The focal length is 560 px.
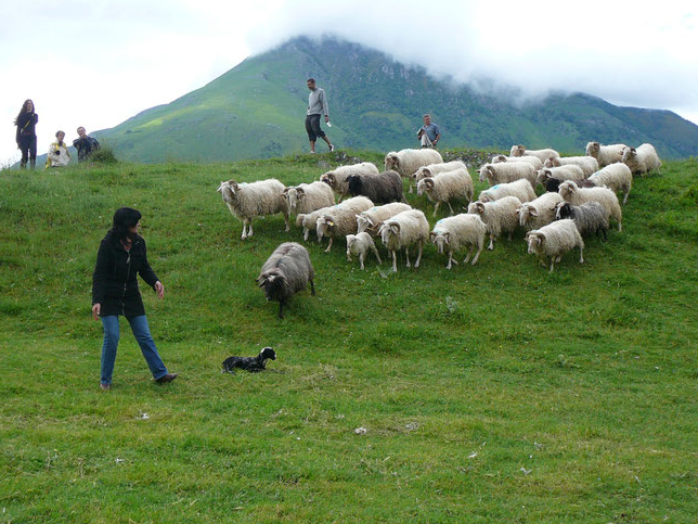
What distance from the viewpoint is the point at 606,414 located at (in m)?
8.26

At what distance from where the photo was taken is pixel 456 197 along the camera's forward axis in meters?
18.7

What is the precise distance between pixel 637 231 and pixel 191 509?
16300 mm

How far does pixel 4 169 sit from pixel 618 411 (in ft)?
66.0

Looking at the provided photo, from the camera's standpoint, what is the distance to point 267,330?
11828 mm

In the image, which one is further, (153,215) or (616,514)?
(153,215)

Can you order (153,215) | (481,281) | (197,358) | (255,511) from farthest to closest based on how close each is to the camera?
(153,215) → (481,281) → (197,358) → (255,511)

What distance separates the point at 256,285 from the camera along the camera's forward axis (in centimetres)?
1344

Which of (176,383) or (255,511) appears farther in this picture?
(176,383)

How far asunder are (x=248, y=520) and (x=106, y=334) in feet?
14.1

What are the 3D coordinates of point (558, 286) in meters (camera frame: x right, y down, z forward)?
(5.30, 0.63, 14.17)

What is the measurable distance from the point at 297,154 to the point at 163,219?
10323 mm

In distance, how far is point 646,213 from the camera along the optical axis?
60.6ft

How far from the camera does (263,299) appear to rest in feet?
42.5

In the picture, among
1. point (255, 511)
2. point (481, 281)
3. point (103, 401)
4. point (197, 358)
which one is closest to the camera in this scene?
point (255, 511)

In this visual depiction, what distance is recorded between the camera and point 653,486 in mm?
5823

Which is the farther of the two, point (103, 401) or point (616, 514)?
point (103, 401)

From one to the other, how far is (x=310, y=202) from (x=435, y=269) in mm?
4224

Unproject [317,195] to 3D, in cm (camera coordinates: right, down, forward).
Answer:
(-95, -196, 1672)

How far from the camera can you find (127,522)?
4.87 meters

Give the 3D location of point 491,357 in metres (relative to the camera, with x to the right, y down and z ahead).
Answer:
(2.77, 1.85, 10.92)

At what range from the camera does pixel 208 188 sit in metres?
19.9

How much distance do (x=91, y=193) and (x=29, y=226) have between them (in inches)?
113
